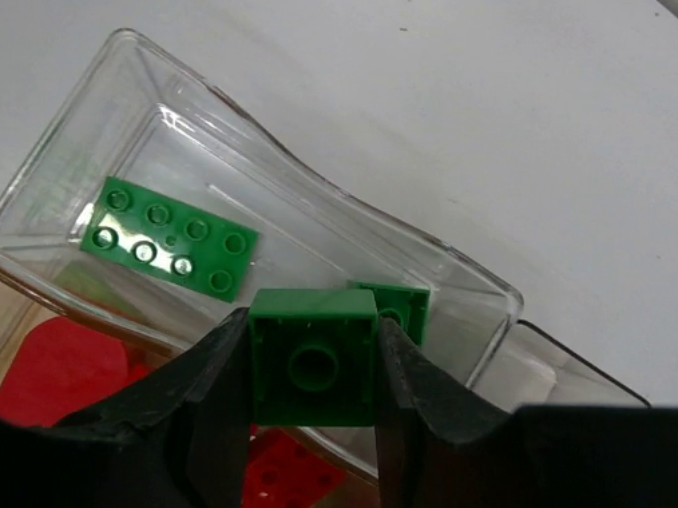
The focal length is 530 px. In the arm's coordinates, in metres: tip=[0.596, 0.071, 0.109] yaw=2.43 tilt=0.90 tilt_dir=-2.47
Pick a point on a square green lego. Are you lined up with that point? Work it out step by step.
Square green lego: at (313, 342)
Where the gripper would land if lowered straight down: (314, 325)
Error right in the picture ~ -0.004 m
Error up in the picture ~ -0.002 m
Picture right, in the arm's axes = (cos(yaw), sin(yaw)) = (cos(2.43), sin(2.43)) = (-0.757, 0.653)
Picture up, in the arm's axes = (-sin(yaw), cos(yaw)) = (-0.653, -0.757)
Move = error right * picture right + error up * picture up = -0.004 * (-0.757, 0.653) + (-0.002) * (-0.653, -0.757) = (0.004, -0.001) m
Goal = tip + move = (0.596, 0.071) + (0.004, -0.001) = (0.600, 0.070) m
Length of the move = sqrt(0.004**2 + (-0.001)**2) = 0.004 m
Lined up (within 0.02 m)? 0.004 < 0.02, so yes
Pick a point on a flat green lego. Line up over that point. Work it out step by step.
Flat green lego: at (169, 237)
Where the gripper would land if lowered straight down: (314, 325)
Error right in the picture ~ -0.046 m
Error up in the picture ~ 0.029 m
Picture right, in the arm's axes = (cos(yaw), sin(yaw)) = (cos(2.43), sin(2.43)) = (-0.757, 0.653)
Picture up, in the arm's axes = (-sin(yaw), cos(yaw)) = (-0.653, -0.757)
Move = error right * picture right + error up * picture up = -0.046 * (-0.757, 0.653) + 0.029 * (-0.653, -0.757) = (0.016, -0.052) m
Goal = tip + move = (0.596, 0.071) + (0.016, -0.052) = (0.612, 0.019) m
Length of the move = sqrt(0.016**2 + (-0.052)**2) = 0.054 m
Lined up already (within 0.02 m)? 0.054 >= 0.02, so no
